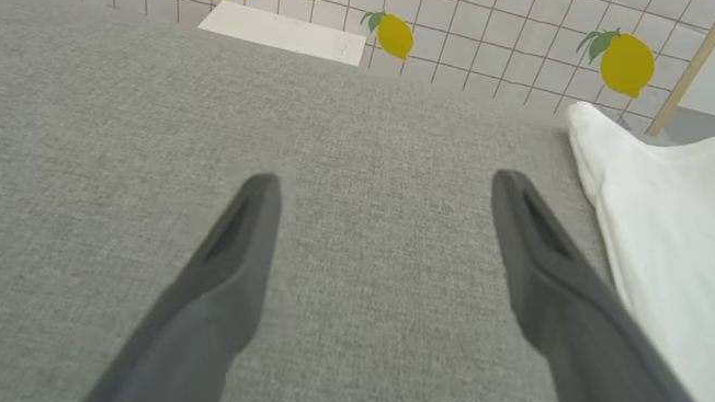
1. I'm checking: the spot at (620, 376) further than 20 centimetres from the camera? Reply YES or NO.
NO
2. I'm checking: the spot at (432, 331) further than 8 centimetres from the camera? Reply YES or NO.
YES
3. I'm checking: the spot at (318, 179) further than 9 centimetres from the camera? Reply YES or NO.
YES
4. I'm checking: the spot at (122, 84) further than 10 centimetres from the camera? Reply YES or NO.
YES
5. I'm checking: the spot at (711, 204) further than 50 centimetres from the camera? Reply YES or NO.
NO
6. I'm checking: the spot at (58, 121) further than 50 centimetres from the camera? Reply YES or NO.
NO
